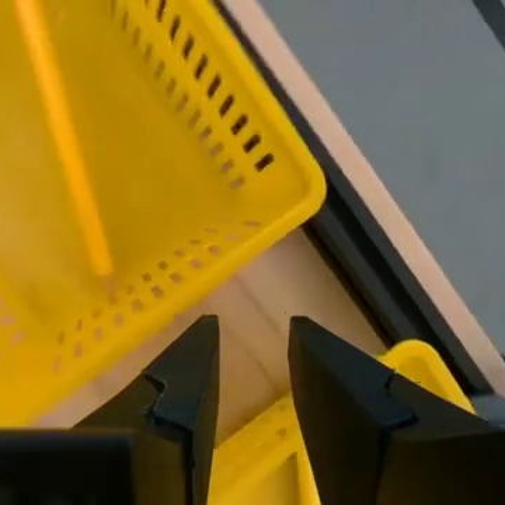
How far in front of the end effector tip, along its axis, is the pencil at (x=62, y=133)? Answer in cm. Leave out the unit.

7.2

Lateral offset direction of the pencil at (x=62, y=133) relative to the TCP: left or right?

left

